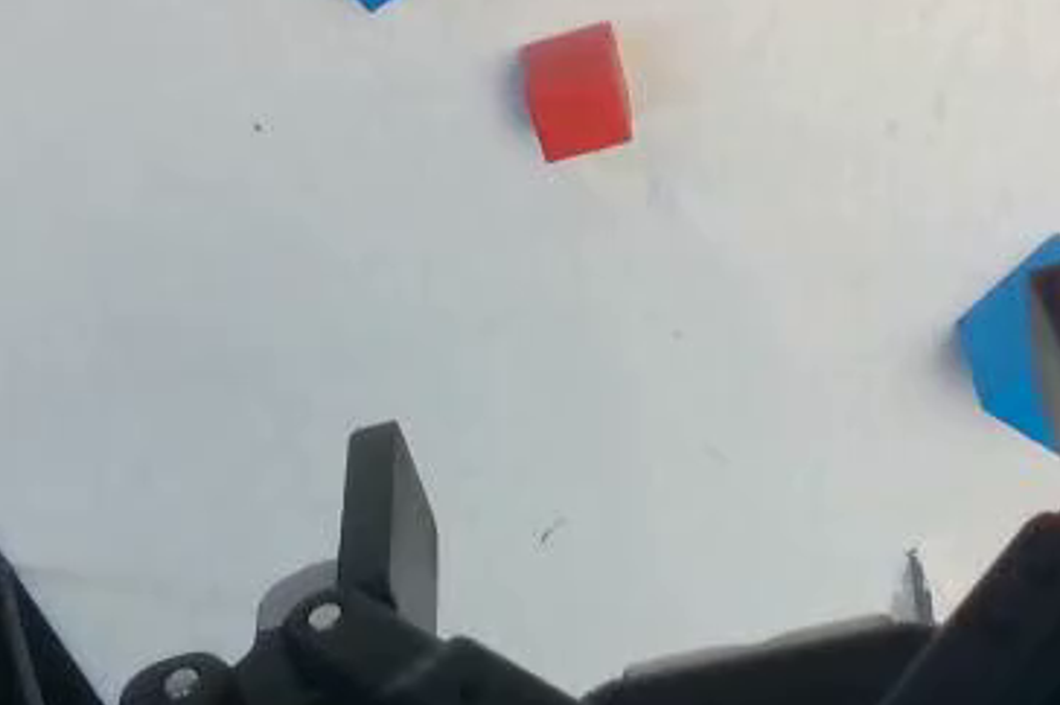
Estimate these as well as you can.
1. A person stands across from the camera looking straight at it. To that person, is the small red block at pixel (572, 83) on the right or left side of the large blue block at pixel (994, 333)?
Right.
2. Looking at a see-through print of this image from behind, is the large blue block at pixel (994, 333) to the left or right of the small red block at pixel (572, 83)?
Left.
